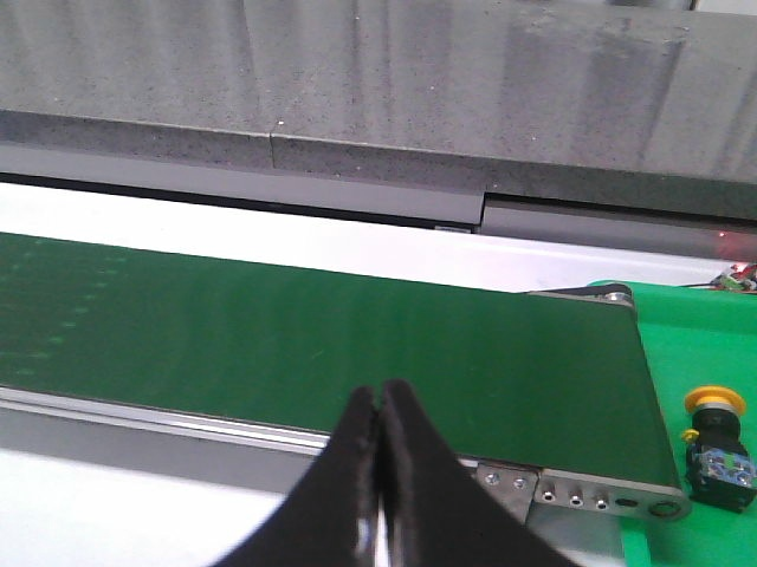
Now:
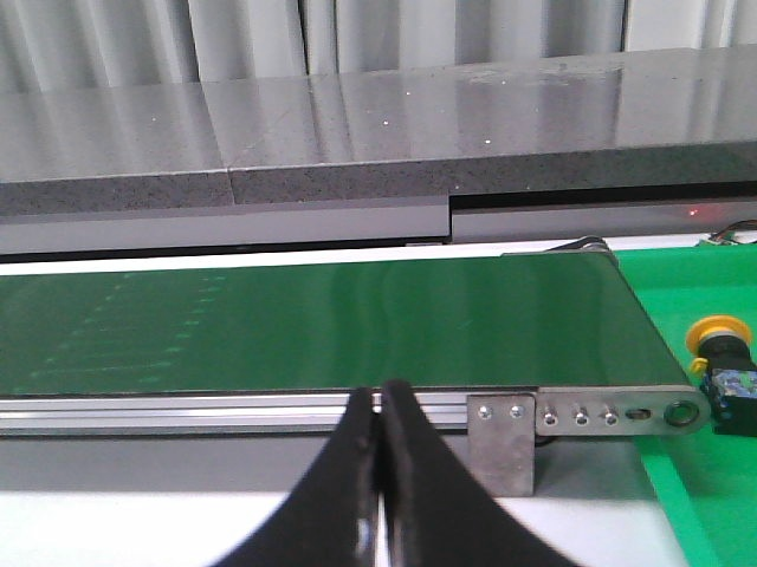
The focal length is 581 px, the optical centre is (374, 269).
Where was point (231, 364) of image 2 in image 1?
[268, 390]
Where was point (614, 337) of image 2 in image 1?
[619, 417]
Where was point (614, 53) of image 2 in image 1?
[683, 12]
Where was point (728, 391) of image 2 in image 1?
[710, 471]
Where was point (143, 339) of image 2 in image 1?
[188, 345]
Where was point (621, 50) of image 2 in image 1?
[691, 8]
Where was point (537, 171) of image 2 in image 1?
[578, 183]
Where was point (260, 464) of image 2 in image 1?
[284, 466]
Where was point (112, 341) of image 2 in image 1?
[160, 344]
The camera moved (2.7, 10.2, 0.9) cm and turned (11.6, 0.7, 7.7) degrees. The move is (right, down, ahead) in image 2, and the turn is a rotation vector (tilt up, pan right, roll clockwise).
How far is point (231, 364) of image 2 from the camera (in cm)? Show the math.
In image 1: (268, 390)
Lens distortion: small
With the camera's turn undone = (268, 390) rotated by (-11.6, -0.7, -7.7) degrees = (280, 535)
Parallax in y = 535 - 364 = 171 px
Pixels from centre = 535 - 269 = 266 px
Depth = (focal length * move down - pixels from centre * move ahead) / parallax = (581 * 10.2 - 266 * 0.9) / 171 = (5926.2 - 239.4) / 171 = 5686.8 / 171 = 33.3 cm
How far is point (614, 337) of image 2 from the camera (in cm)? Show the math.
In image 1: (619, 417)
Lens distortion: small
With the camera's turn undone = (619, 417) rotated by (-11.6, -0.7, -7.7) degrees = (654, 512)
Parallax in y = 512 - 337 = 175 px
Pixels from centre = 512 - 269 = 243 px
Depth = (focal length * move down - pixels from centre * move ahead) / parallax = (581 * 10.2 - 243 * 0.9) / 175 = (5926.2 - 218.7) / 175 = 5707.5 / 175 = 32.6 cm
